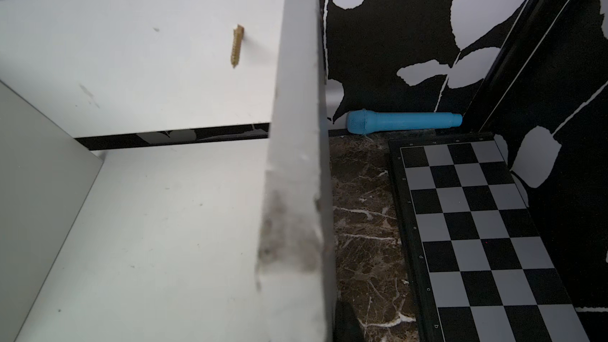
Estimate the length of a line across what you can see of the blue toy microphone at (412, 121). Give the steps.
Physical size ~ 23.1 cm
Opposite edges: (346, 121), (461, 121)
Apparent size = 461 - 346 = 115 px
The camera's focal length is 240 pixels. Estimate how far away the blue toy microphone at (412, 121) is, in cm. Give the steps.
Depth = focal length * physical size / apparent size = 240 * 23.1 / 115 = 48.2 cm
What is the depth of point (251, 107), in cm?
16.2
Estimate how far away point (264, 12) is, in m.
0.12
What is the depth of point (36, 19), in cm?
11.8
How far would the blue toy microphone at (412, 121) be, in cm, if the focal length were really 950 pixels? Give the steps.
Depth = focal length * physical size / apparent size = 950 * 23.1 / 115 = 190.8 cm
